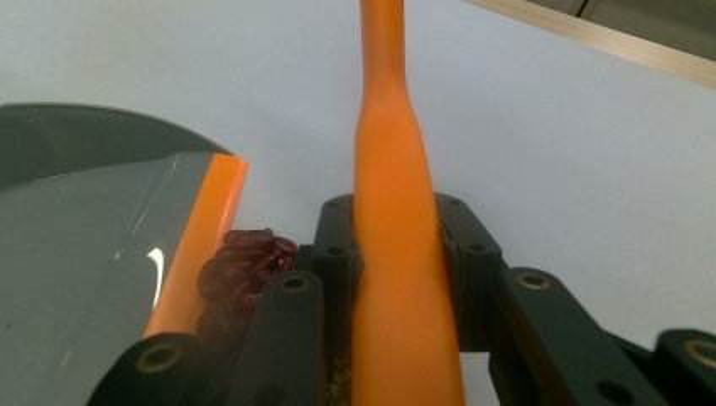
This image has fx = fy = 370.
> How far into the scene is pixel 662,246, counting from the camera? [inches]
7.0 in
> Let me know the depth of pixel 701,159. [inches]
8.6 in
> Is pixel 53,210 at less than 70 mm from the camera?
no
